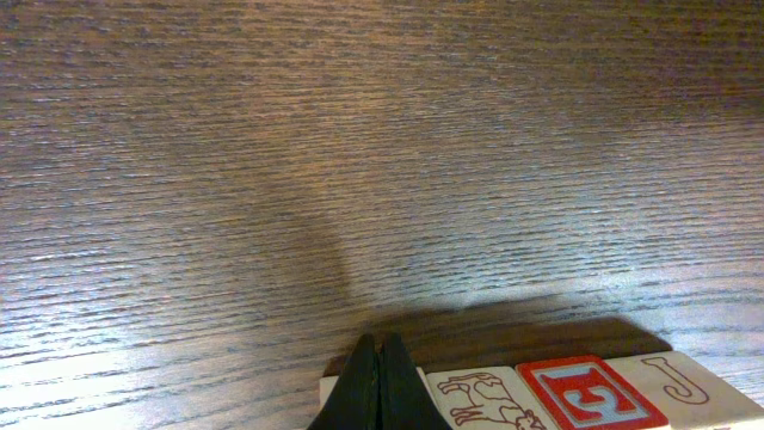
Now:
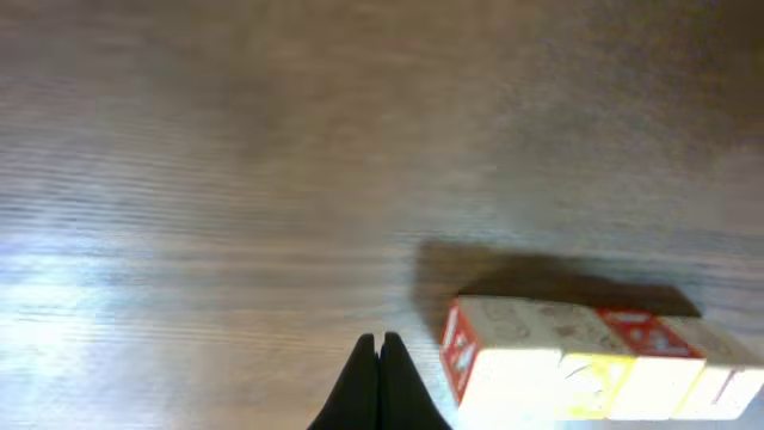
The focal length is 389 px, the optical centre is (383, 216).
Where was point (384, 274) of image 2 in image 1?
[215, 370]
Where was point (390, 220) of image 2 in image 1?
[199, 300]
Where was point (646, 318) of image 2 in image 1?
[589, 368]
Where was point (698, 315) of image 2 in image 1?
[666, 348]
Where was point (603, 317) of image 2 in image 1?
[527, 379]
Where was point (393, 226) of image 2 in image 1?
[205, 307]
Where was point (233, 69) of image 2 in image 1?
out of view
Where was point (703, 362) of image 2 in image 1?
[668, 427]
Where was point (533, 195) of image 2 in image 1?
[386, 235]
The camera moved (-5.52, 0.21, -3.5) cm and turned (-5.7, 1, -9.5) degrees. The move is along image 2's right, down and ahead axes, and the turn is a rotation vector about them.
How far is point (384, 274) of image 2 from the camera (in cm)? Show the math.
Same point in image 1: (215, 370)
Lens distortion: small
Without the rotation = (215, 370) rotated by (5.7, -1, 9.5) degrees = (193, 299)
Shift in x = 193 − 384 = -191 px
Pixels from centre = 193 − 383 = -190 px
Depth = (focal length × move right − pixels from centre × move ahead) / shift = (389 × (-5.52) − (-190) × (-3.5)) / (-191) = (-2147.28 − 665) / (-191) = -2812.28 / (-191) = 14.7 cm
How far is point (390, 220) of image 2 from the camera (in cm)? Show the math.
Same point in image 1: (199, 300)
Lens distortion: small
Without the rotation = (199, 300) rotated by (5.7, -1, 9.5) degrees = (185, 229)
Shift in x = 185 − 390 = -205 px
Pixels from centre = 185 − 383 = -198 px
Depth = (focal length × move right − pixels from centre × move ahead) / shift = (389 × (-5.52) − (-198) × (-3.5)) / (-205) = (-2147.28 − 693) / (-205) = -2840.28 / (-205) = 13.9 cm
